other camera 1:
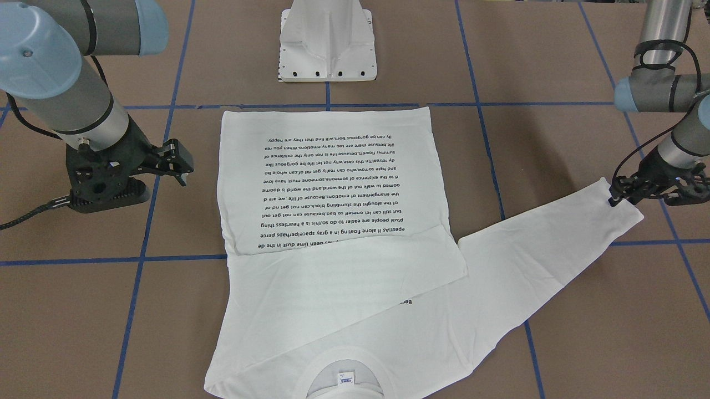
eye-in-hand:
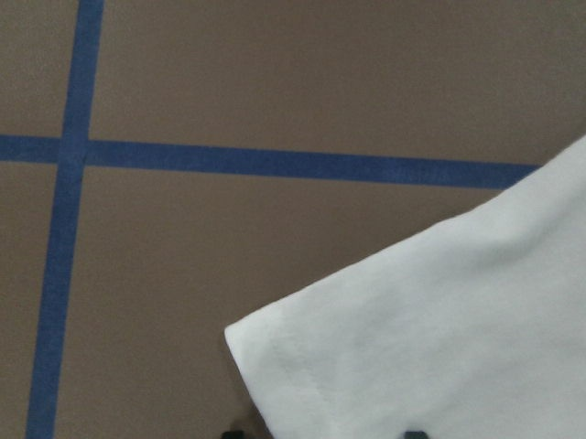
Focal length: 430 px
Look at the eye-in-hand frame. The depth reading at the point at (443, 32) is 16 cm.
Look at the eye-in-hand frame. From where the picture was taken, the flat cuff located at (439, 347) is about 15 cm away.
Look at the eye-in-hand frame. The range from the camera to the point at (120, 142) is 16 cm.
